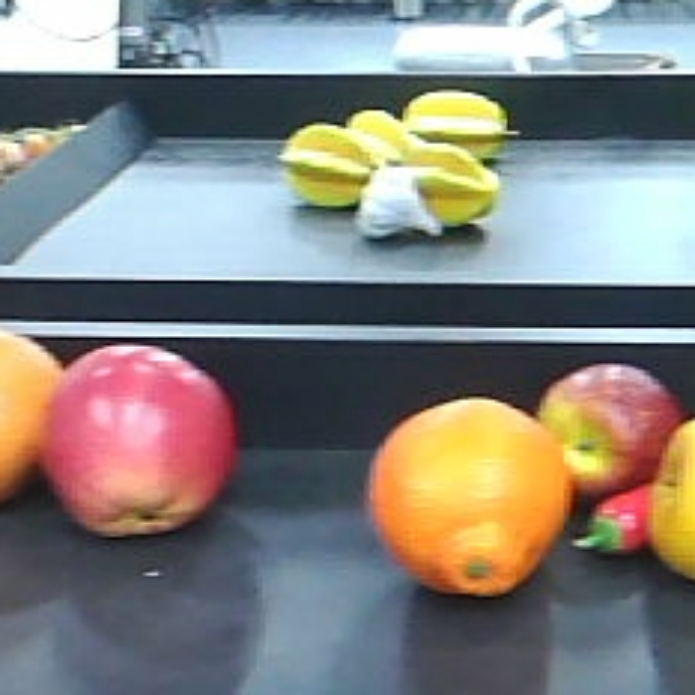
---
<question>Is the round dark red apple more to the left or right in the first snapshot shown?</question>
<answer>left</answer>
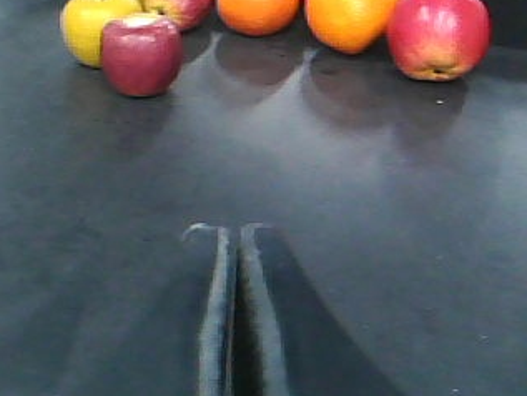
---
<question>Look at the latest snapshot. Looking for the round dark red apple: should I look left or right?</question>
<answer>left</answer>
